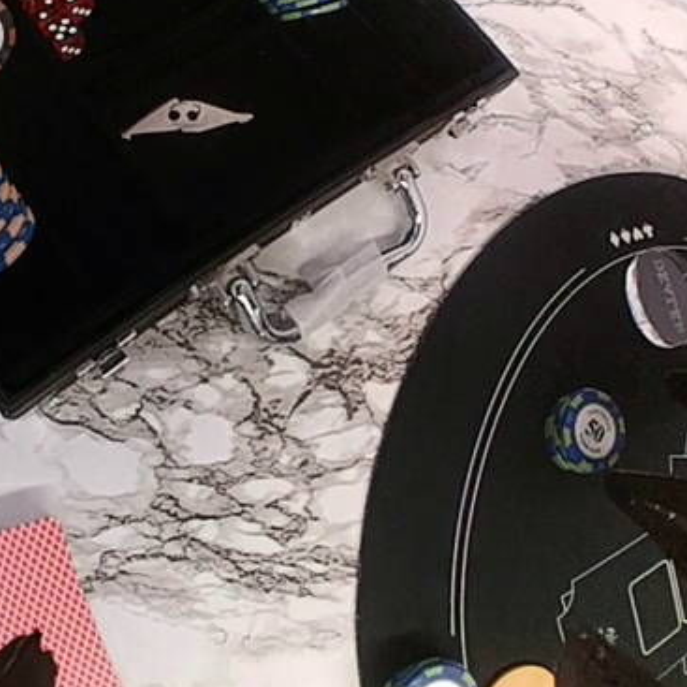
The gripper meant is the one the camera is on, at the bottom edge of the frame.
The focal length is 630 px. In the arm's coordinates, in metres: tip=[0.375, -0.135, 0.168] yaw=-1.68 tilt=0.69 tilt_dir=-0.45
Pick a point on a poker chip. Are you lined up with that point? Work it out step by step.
Poker chip: pixel (583, 427)
Where the gripper would land if lowered straight down: (200, 560)
Gap right in the image ≈ 0.178 m
Gap up in the image ≈ 0.053 m
Image right, in the arm's axes = (cos(yaw), sin(yaw)) = (cos(-1.68), sin(-1.68)) = (-0.109, -0.994)
Image up, in the arm's axes = (-sin(yaw), cos(yaw)) = (0.994, -0.109)
Move = gap right × image right + gap up × image up = 0.178 × (-0.109, -0.994) + 0.053 × (0.994, -0.109) = (0.033, -0.183) m
Target = tip + move = (0.375, -0.135) + (0.033, -0.183) = (0.408, -0.318) m
Length of the move = √(0.033² + (-0.183)²) = 0.186 m
Lined up (within 0.02 m)? 0.186 ≥ 0.02, so no
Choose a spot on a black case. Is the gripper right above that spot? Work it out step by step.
Black case: pixel (146, 216)
Where the gripper would land if lowered straight down: (200, 560)
Gap right in the image ≈ -0.026 m
Gap up in the image ≈ 0.138 m
Image right, in the arm's axes = (cos(yaw), sin(yaw)) = (cos(-1.68), sin(-1.68)) = (-0.109, -0.994)
Image up, in the arm's axes = (-sin(yaw), cos(yaw)) = (0.994, -0.109)
Move = gap right × image right + gap up × image up = -0.026 × (-0.109, -0.994) + 0.138 × (0.994, -0.109) = (0.140, 0.011) m
Target = tip + move = (0.375, -0.135) + (0.140, 0.011) = (0.515, -0.124) m
Length of the move = √(0.140² + 0.011²) = 0.140 m
Lined up (within 0.02 m)? 0.140 ≥ 0.02, so no
